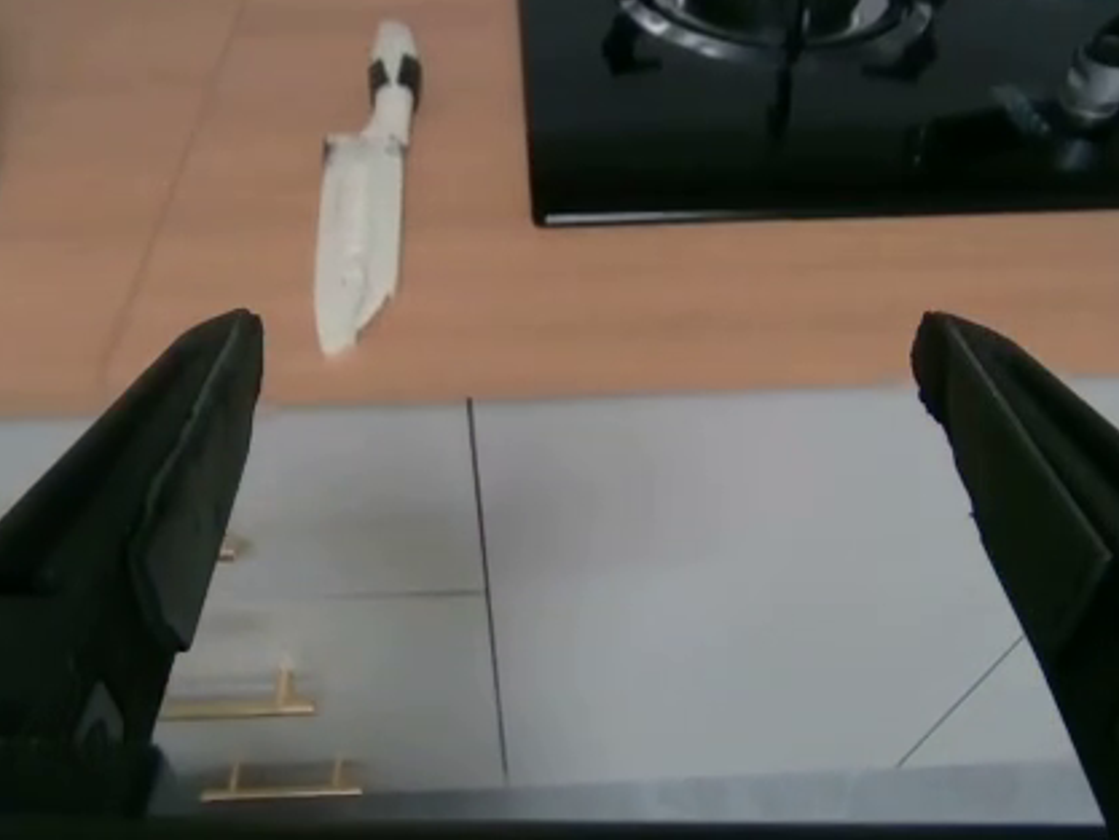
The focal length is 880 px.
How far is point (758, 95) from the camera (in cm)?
55.5
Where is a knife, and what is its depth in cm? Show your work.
Position in the image: (358, 253)
Edges: (323, 184), (400, 193)
Size in pixels = sqrt((400 - 323)^2 + (193 - 184)^2) = 78 px
Real size ≈ 4.3 cm
Depth = focal length * real size / size in pixels = 880 * 4.3 / 78 = 48.5 cm
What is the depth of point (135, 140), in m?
0.526
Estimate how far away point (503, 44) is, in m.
0.595
